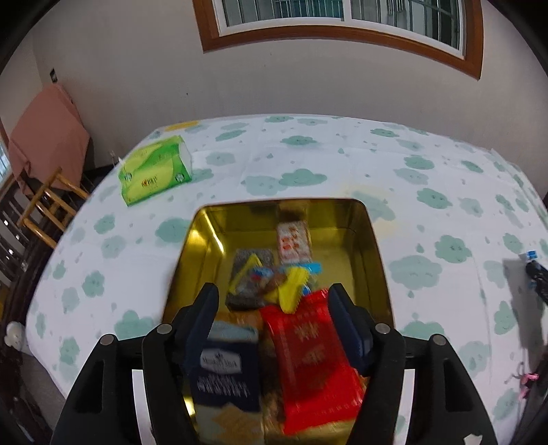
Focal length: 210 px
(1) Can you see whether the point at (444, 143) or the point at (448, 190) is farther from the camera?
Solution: the point at (444, 143)
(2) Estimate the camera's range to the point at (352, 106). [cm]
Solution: 91.1 centimeters
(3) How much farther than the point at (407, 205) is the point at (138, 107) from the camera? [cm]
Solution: 87.0 centimeters
